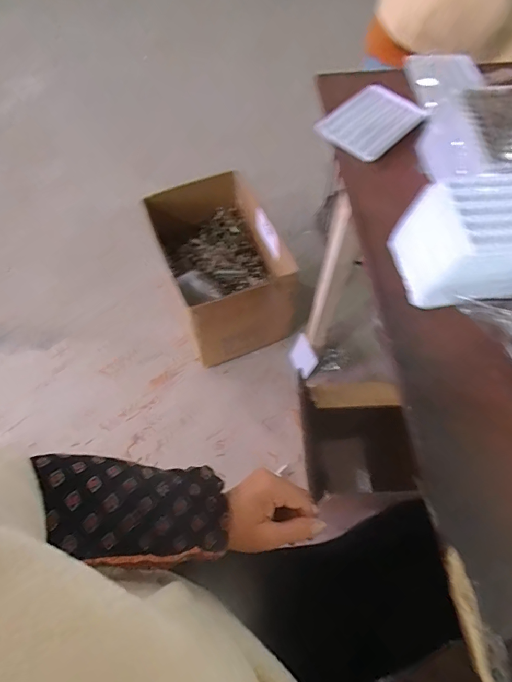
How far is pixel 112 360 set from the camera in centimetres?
121.1

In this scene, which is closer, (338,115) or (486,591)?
(486,591)

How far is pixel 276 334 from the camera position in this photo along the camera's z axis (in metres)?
1.198

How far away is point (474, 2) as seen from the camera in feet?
2.460

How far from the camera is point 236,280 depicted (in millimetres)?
1111

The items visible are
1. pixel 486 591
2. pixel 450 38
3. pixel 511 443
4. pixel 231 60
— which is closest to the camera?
pixel 486 591

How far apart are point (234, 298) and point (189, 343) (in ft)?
1.105

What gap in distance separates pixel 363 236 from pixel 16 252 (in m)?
1.416

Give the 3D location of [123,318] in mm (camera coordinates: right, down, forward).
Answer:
(-415, -70, 1305)

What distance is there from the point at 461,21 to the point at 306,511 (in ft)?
2.974

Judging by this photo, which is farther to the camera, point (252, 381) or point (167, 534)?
point (252, 381)

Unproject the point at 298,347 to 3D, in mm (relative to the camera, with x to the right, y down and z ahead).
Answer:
(117, 18, 1154)

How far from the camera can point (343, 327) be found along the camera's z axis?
122.4 cm

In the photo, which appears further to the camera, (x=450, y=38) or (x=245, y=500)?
(x=450, y=38)

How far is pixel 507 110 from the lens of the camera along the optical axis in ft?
1.535

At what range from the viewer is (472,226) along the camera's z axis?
1.222 ft

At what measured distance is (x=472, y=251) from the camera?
37.3cm

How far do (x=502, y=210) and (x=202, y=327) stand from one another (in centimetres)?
72.2

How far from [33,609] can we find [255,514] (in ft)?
0.849

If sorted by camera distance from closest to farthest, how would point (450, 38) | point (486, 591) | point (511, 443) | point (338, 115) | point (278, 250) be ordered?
point (486, 591), point (511, 443), point (338, 115), point (450, 38), point (278, 250)

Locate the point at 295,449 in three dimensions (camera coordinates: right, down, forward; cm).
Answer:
(10.4, 28.6, 109.8)

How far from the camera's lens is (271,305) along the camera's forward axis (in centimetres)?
104.6

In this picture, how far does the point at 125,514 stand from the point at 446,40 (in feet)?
3.205
